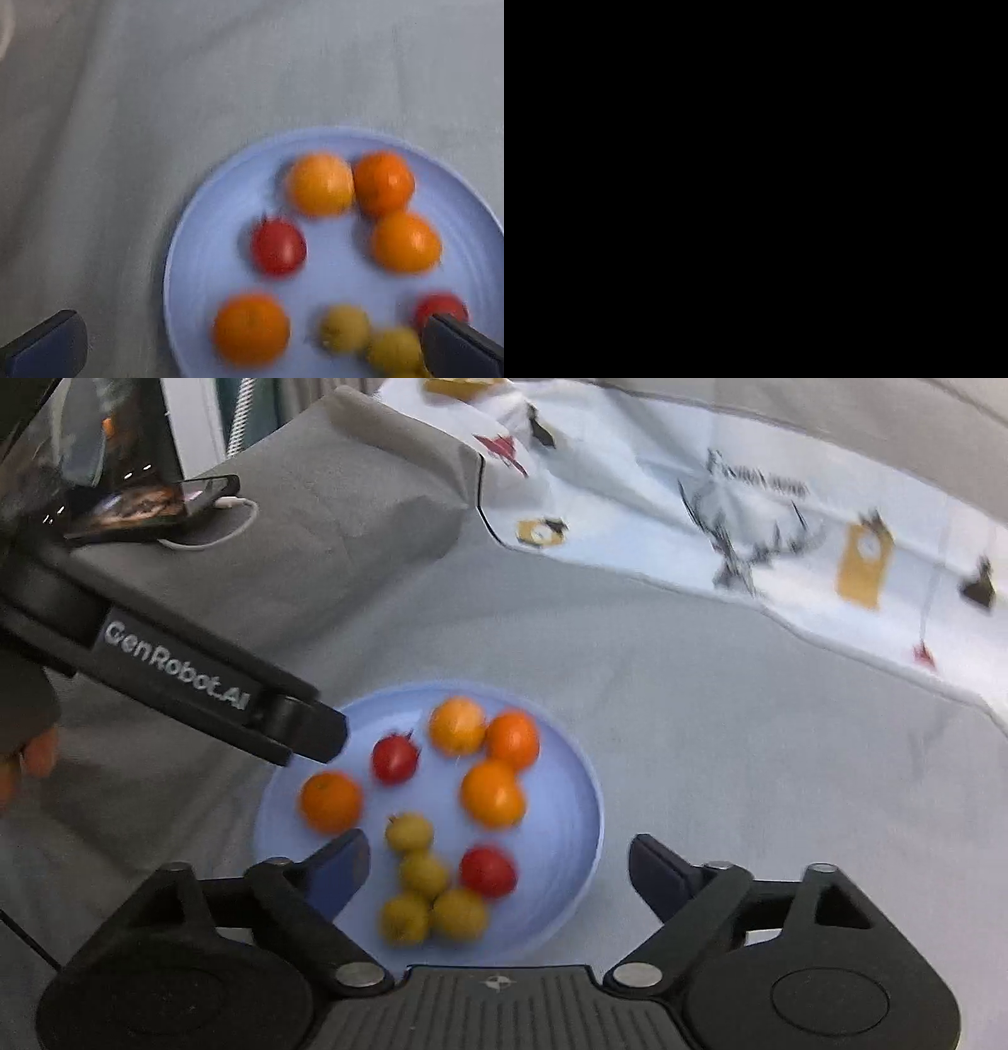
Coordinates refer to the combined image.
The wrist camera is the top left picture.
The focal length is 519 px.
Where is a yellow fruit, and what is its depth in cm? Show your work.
Pixel: (345, 328)
Opposite edges: (318, 328), (371, 328)
Apparent size = 371 − 318 = 53 px
True size ≈ 2.7 cm
Distance from the camera = focal length × true size / apparent size = 519 × 2.7 / 53 = 26.4 cm
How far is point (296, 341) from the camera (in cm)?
26.2
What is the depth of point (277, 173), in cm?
30.0
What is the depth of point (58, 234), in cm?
28.1
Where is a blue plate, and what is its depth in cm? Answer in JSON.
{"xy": [496, 241], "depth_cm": 27.8}
